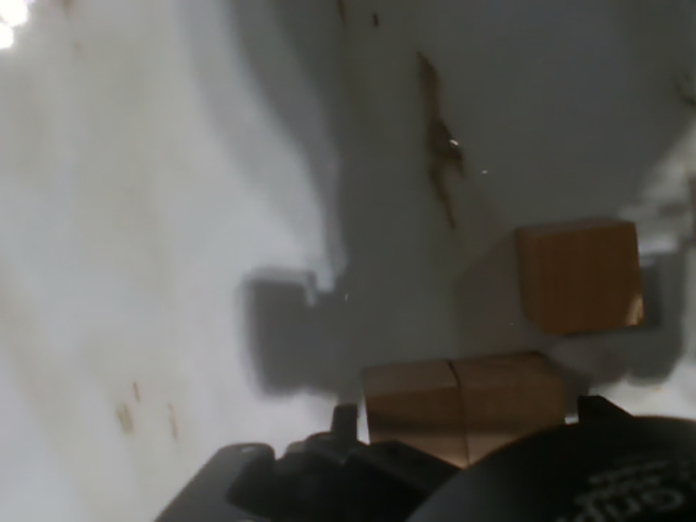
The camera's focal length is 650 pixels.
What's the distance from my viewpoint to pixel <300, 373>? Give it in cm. 22.8 cm.
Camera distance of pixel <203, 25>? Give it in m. 0.215 m.
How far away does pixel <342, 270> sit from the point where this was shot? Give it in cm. 22.3 cm.
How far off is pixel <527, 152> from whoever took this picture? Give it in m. 0.216 m.
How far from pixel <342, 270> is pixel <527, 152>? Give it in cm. 7.2 cm.
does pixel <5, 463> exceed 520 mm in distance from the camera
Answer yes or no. No.
